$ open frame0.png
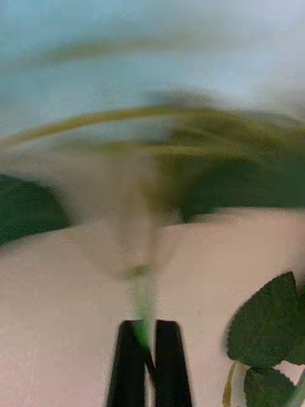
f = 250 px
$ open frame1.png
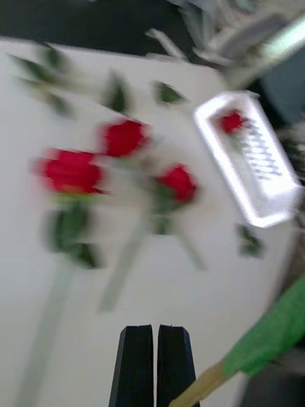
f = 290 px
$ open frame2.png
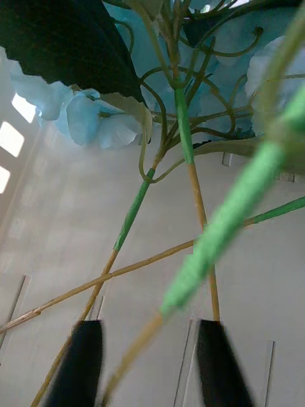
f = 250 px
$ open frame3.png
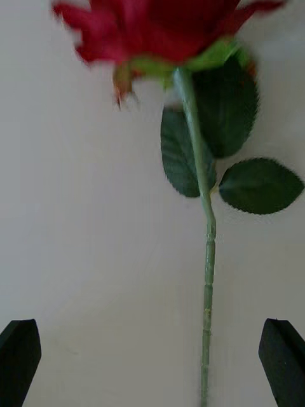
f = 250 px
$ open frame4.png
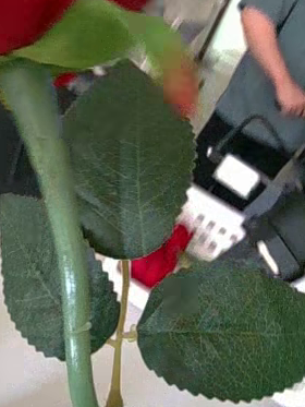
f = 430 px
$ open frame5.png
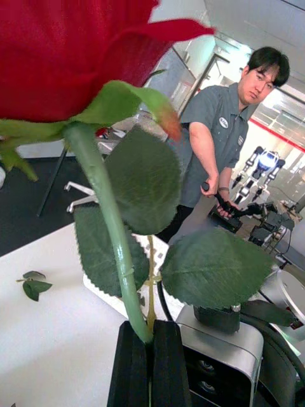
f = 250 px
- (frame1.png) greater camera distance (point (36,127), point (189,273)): Point (189,273).
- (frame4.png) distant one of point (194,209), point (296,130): Point (296,130).
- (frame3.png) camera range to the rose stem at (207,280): 17.4 cm.
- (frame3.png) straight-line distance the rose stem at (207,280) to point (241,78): 13.1 cm.
